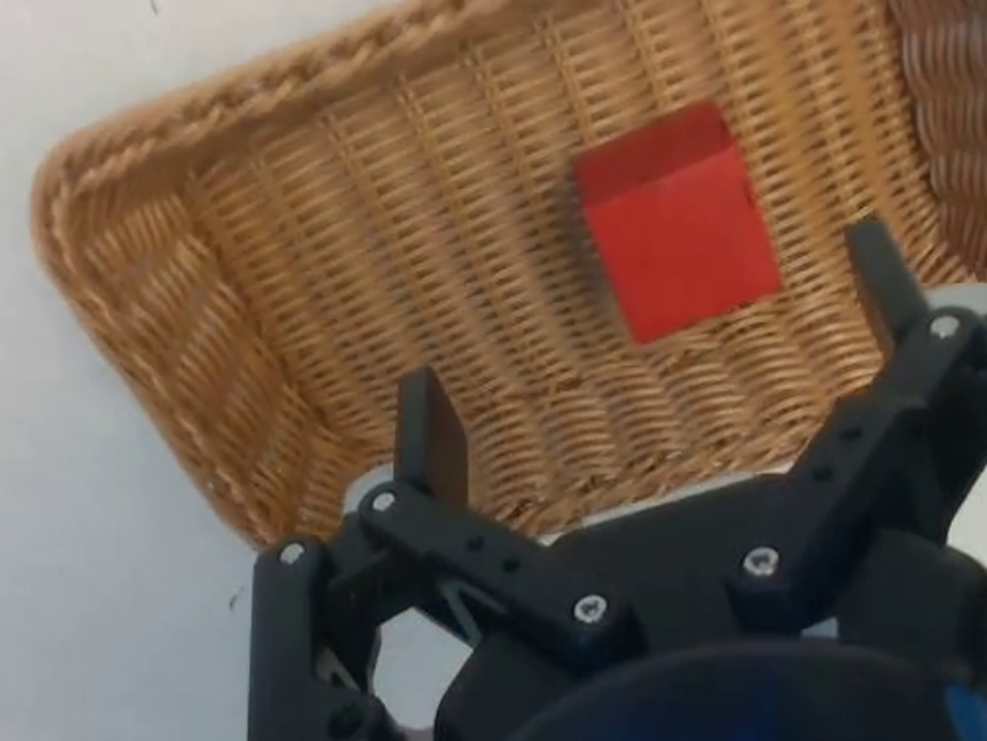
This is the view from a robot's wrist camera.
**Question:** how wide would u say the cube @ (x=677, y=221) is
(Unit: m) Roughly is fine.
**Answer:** 0.05

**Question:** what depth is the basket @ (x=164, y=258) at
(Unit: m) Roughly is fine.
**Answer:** 0.40

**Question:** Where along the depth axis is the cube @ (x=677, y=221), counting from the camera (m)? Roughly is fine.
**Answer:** 0.36

